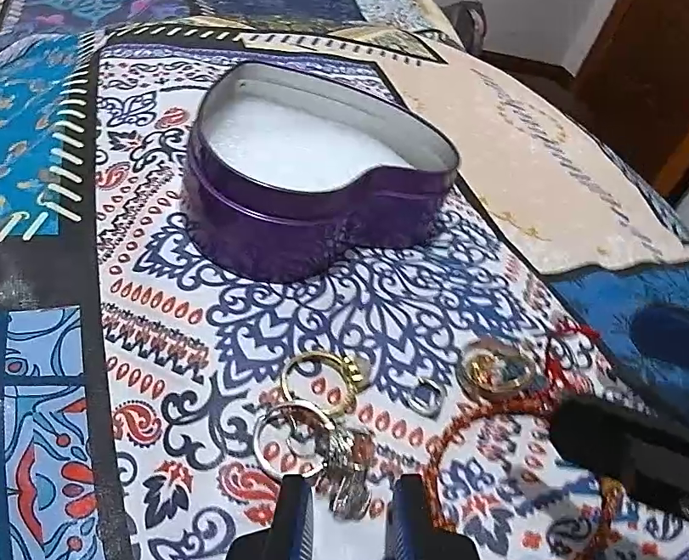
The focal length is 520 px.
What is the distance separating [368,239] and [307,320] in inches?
1.77

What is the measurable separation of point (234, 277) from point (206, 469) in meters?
0.063

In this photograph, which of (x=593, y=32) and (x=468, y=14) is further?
(x=593, y=32)

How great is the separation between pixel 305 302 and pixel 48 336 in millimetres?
82

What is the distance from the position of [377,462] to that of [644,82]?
6.908 feet

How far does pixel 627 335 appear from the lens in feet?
0.596

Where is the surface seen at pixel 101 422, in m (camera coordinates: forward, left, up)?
(0.130, 0.068, -0.037)

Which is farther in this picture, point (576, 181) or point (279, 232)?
point (576, 181)

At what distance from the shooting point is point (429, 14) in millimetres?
670

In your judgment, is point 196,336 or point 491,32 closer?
point 196,336

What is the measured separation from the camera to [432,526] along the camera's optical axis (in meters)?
0.094

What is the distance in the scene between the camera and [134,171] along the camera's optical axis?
0.638 ft

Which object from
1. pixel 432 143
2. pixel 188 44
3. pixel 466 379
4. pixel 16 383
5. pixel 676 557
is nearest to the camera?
pixel 676 557

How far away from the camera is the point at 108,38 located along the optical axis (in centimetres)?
26.5

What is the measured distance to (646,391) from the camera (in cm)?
15.7

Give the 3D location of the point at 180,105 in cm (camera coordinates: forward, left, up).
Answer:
(22.5, 7.5, 8.2)

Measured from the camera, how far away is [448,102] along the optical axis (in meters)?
0.321

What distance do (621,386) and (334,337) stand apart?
0.101 m

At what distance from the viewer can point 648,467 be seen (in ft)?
0.278

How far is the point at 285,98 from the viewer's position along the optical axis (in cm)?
21.7

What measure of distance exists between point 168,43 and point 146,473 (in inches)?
9.60

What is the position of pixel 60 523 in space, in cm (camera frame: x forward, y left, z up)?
(10.6, 7.2, -5.8)

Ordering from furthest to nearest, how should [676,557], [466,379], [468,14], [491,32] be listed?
1. [491,32]
2. [468,14]
3. [466,379]
4. [676,557]
